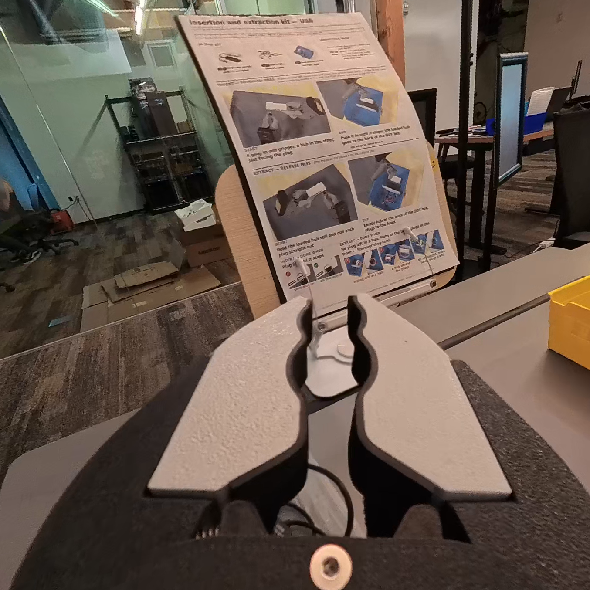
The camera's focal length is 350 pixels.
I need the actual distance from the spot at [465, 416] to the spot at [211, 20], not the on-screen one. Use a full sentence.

The actual distance between the spot at [465, 416] and the spot at [211, 20] is close to 605 millimetres.

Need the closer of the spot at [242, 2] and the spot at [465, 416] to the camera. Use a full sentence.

Between the spot at [242, 2] and the spot at [465, 416], the one that comes first in depth is the spot at [465, 416].

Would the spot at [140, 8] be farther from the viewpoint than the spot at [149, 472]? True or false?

true

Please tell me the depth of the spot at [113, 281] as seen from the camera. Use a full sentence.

The spot at [113, 281] has a depth from the camera of 3609 millimetres.

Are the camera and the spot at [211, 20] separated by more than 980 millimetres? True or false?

false

